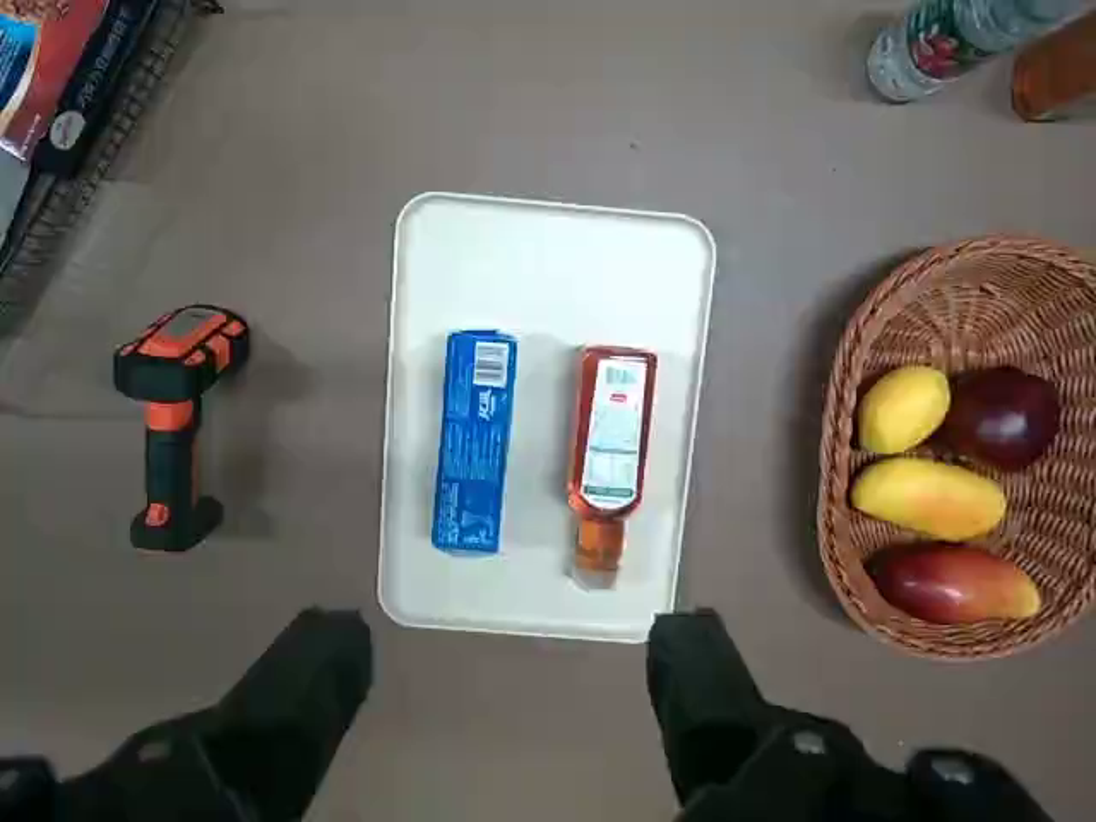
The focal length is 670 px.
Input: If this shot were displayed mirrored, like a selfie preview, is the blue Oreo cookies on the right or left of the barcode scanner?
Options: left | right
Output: left
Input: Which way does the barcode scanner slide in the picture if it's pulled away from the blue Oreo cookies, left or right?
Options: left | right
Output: left
